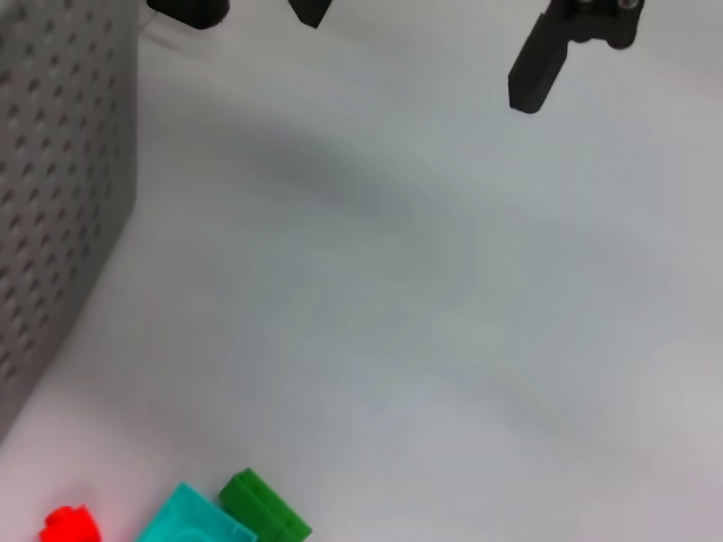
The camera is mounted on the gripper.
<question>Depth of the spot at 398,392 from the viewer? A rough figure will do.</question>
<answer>It's about 11 in away.</answer>
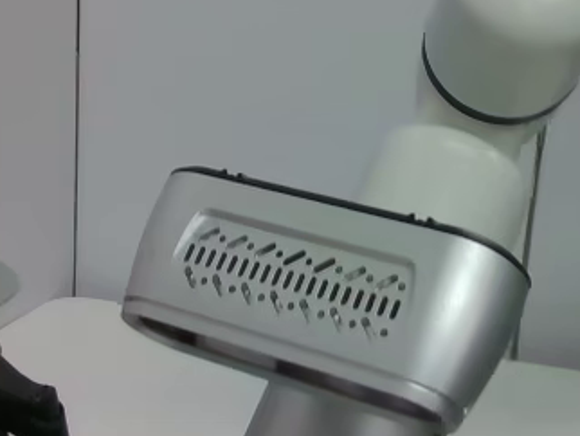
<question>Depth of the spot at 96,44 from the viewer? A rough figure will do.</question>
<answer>It's about 35 in away.</answer>
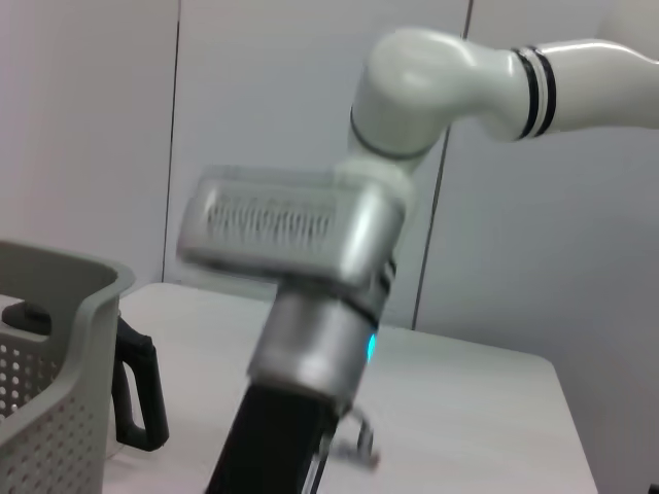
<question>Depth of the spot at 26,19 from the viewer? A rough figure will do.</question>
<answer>It's about 23 in away.</answer>
